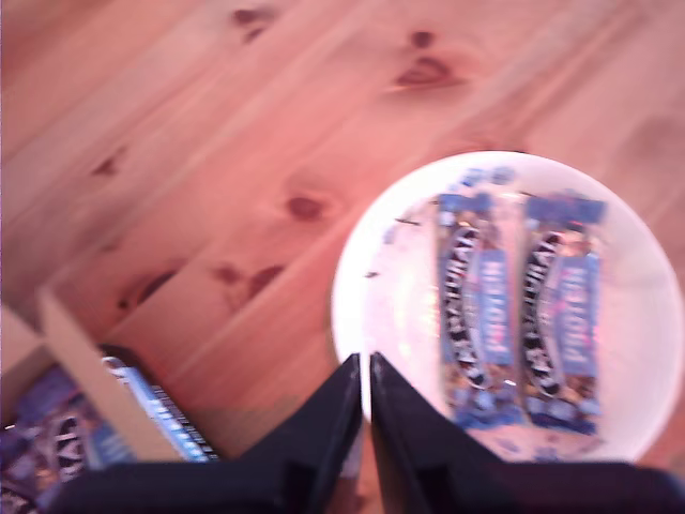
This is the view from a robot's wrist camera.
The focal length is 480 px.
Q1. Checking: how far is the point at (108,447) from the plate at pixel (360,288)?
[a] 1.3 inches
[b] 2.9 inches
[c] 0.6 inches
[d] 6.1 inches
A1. d

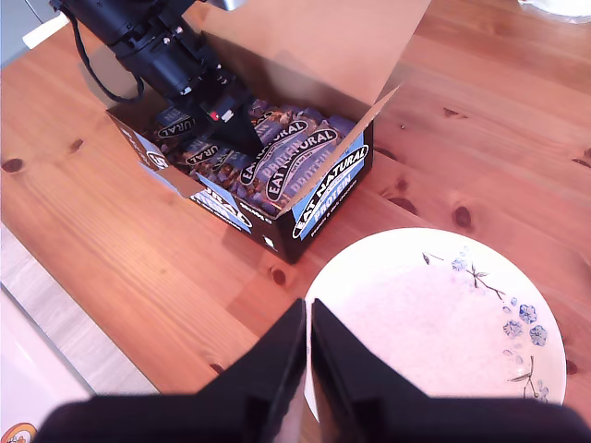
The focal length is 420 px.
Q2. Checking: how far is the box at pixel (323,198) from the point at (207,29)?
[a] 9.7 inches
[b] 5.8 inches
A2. a

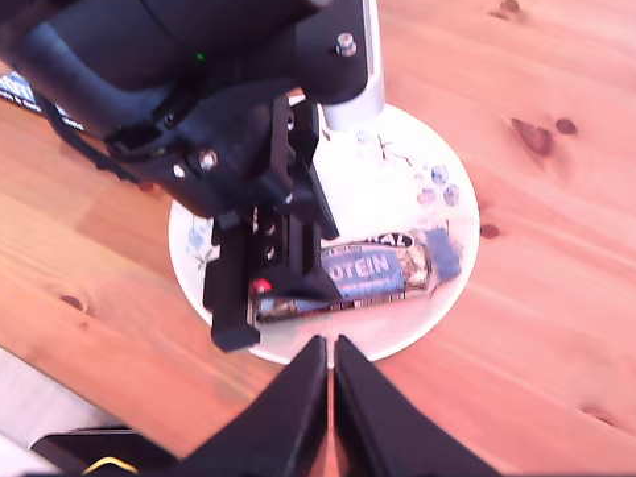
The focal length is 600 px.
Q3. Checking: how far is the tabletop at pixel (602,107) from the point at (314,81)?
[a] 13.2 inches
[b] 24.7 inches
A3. a

